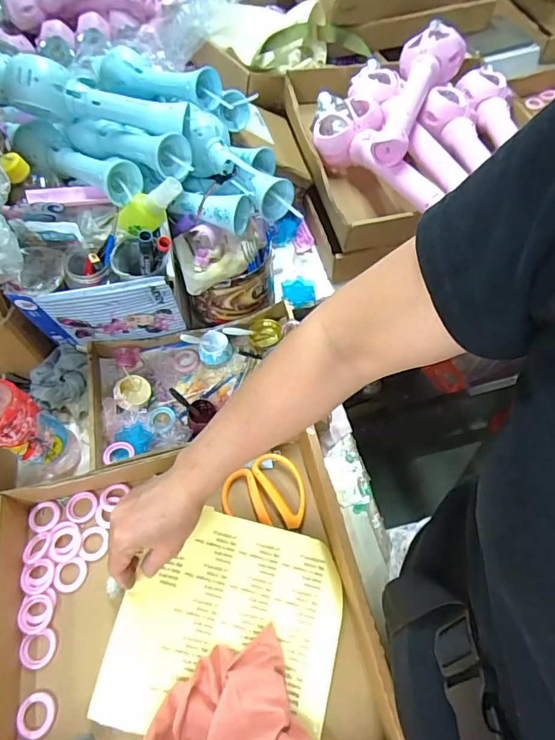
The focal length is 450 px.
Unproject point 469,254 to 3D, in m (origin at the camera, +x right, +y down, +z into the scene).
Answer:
(0.094, -0.056, 0.221)

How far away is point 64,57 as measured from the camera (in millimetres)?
932

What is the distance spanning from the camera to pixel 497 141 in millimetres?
742

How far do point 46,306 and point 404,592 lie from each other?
0.468 meters

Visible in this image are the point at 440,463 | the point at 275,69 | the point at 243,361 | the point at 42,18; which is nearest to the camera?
the point at 243,361

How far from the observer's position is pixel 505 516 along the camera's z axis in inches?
7.58

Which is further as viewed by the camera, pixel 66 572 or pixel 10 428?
pixel 66 572

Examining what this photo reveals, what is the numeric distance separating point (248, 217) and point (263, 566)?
413mm

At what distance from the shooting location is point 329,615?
1.515 feet

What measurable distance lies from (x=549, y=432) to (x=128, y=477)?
1.630 ft

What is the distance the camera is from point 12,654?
46.7cm

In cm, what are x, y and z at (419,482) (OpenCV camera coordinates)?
(40.7, 32.1, 129.8)

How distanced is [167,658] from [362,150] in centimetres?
70.6

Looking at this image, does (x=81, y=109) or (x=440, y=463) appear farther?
(x=440, y=463)

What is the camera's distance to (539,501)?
0.575ft

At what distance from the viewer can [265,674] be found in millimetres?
435

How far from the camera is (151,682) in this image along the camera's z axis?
1.453 feet

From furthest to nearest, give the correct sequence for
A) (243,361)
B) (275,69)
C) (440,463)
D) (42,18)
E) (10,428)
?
(440,463)
(42,18)
(275,69)
(243,361)
(10,428)

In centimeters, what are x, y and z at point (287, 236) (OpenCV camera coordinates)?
(1.7, -22.6, 77.2)

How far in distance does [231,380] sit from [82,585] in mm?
303

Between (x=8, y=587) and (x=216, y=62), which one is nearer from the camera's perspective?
(x=8, y=587)

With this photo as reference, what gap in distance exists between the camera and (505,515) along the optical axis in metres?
0.192

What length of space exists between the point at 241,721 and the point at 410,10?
1.200 m
